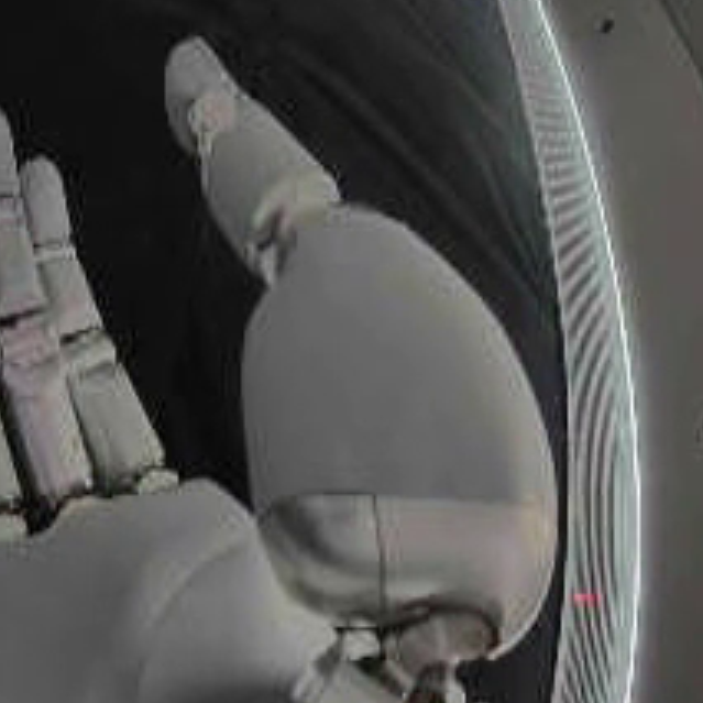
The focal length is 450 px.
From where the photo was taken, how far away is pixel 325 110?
0.79 metres

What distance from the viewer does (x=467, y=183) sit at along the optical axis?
121.2 cm

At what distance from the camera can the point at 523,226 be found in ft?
4.95

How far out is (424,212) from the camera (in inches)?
38.72

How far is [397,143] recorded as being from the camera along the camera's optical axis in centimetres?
97.2

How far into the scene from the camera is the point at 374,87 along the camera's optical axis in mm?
958

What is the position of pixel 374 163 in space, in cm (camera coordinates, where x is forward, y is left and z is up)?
(88.4, -5.7, 29.7)

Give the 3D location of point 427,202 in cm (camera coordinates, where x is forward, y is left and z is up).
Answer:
(100.6, -17.9, 25.7)

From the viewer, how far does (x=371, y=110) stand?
0.92m

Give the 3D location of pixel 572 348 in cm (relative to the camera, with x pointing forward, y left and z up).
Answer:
(155.3, -78.1, -2.0)

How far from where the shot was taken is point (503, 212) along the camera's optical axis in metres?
1.38

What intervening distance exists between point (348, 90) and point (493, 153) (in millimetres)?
756

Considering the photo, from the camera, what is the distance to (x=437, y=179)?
1.08 metres
